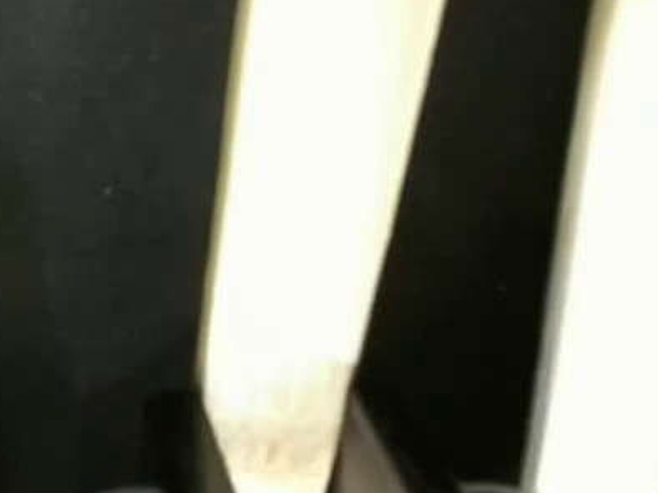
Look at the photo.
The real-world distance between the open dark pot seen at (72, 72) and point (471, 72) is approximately 8.4 centimetres.
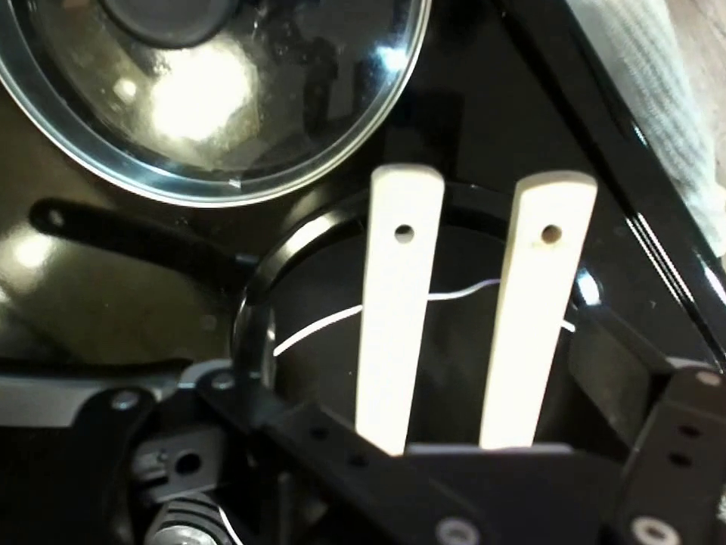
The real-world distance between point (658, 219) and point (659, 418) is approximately 24.9 centimetres.
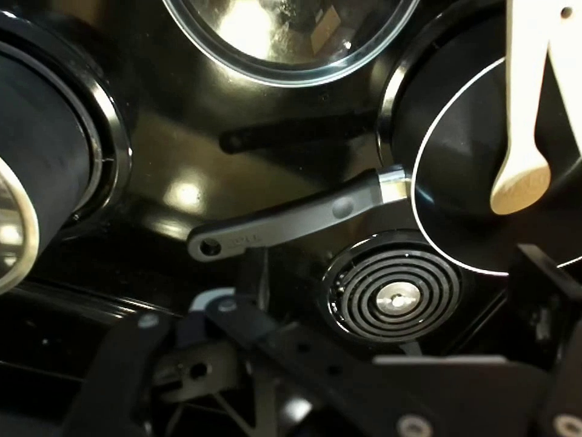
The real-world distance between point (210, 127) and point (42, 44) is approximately 14.6 centimetres.
